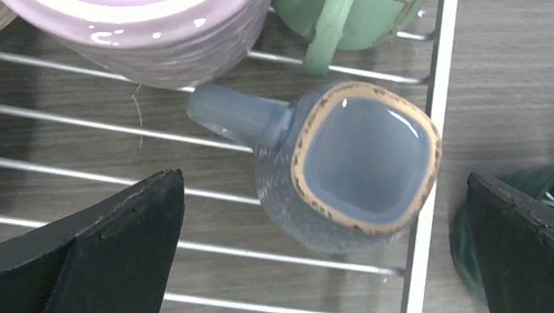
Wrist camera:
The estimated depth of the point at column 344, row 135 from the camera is 14.0 cm.
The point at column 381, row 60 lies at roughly 28.1 cm from the camera.
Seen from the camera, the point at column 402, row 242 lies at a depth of 27.0 cm.
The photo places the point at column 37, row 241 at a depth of 10.0 cm.
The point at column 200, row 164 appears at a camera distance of 27.1 cm.
